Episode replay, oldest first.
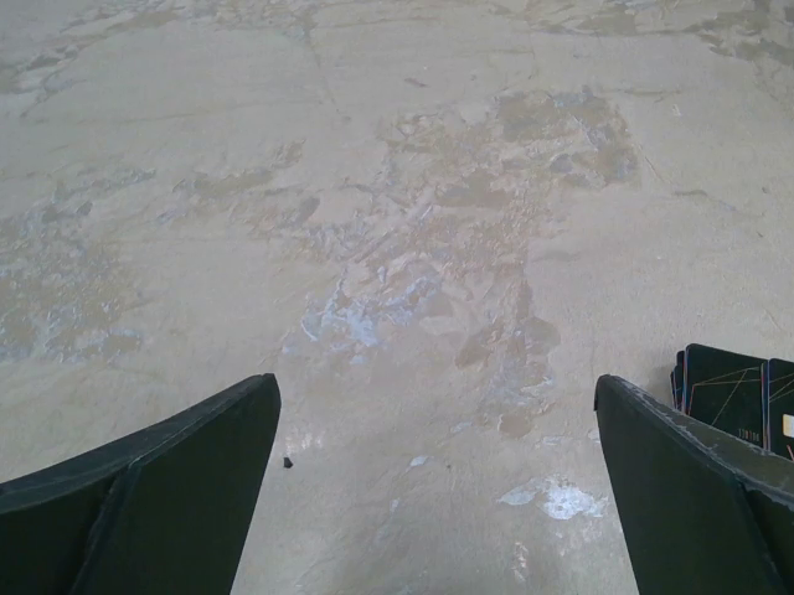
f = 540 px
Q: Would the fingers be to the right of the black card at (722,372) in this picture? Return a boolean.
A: false
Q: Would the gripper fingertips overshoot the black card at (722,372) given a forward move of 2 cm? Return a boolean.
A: false
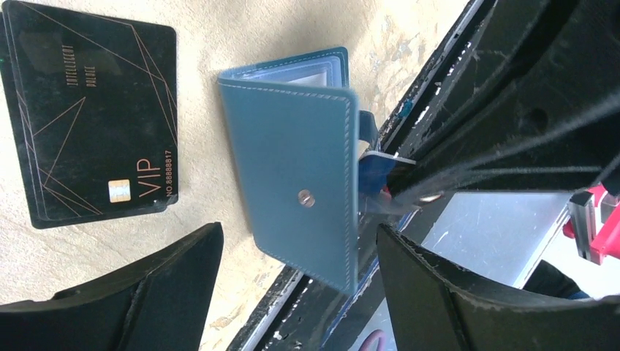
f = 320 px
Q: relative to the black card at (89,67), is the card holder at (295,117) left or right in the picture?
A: right
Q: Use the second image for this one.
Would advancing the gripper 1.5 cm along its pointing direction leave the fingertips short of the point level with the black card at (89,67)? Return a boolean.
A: true
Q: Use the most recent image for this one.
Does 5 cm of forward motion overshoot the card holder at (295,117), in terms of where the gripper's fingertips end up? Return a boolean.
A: true
